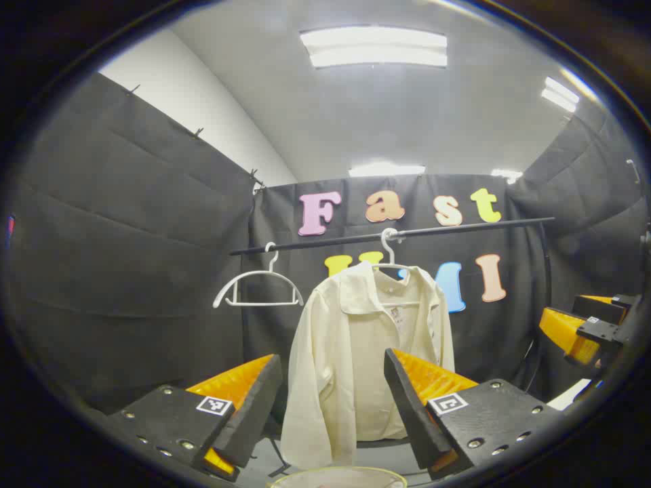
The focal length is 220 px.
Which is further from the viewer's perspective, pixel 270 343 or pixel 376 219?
pixel 376 219

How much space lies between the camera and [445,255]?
101.1cm

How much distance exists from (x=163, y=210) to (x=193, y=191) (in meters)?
0.252

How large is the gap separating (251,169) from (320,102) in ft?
4.783

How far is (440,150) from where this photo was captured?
2.575 meters

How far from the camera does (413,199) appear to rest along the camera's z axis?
1.248 meters

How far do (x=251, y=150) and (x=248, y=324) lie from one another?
2216mm

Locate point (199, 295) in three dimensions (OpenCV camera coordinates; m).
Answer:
(-0.623, 0.286, 0.909)

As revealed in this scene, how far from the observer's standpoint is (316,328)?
0.389 meters

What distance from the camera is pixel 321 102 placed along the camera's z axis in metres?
2.111

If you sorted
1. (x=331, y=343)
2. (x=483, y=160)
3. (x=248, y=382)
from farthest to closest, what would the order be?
(x=483, y=160) > (x=331, y=343) > (x=248, y=382)

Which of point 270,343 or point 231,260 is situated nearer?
point 270,343

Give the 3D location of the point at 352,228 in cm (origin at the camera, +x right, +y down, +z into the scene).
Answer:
(16.5, -10.9, 129.0)

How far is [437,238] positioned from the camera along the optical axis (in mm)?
1080

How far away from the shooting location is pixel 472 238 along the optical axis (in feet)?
3.208

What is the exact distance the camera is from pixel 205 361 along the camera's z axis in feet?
2.615

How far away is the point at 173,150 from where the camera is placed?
0.862m

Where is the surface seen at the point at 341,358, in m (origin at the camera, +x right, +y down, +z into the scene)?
(0.030, 0.257, 0.371)

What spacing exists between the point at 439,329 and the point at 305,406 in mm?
366

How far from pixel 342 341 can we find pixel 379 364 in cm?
12.7

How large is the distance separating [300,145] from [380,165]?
130.3 cm

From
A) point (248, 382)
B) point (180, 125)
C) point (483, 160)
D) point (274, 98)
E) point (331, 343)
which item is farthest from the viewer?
point (483, 160)

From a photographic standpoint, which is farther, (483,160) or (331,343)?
(483,160)
